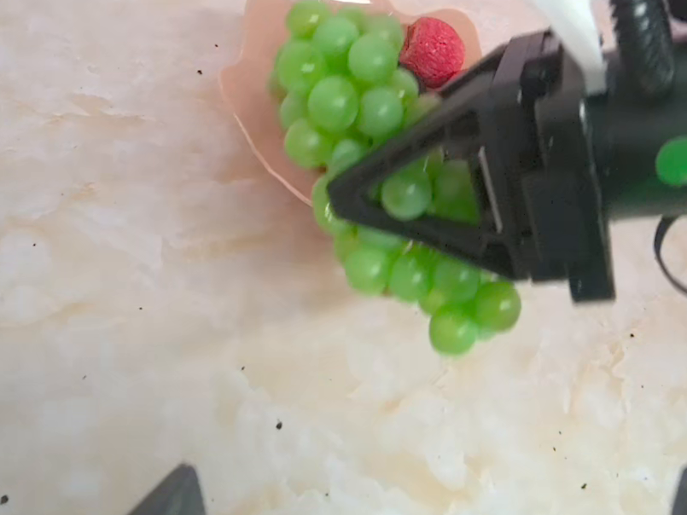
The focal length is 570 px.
Please determine whether point <9, 268> is closer to the camera than point <142, 114>. Answer yes or no. Yes
Judging from the image, how far is point <325, 315> from point <114, 371> (inches)? No need to be exact. 5 inches
In this picture, how far from the camera is point <48, 474> (inches)? No need to be exact. 12 inches
camera to point <114, 371> distance pls
(Unit: inches) No need to be exact. 13 inches
Please tell me the depth of point <325, 315> as seen from the camera. (Unit: inches) No need to be exact. 15 inches
How far is point <329, 208> from me, looking through this camera (inches)? No need to be exact. 9 inches
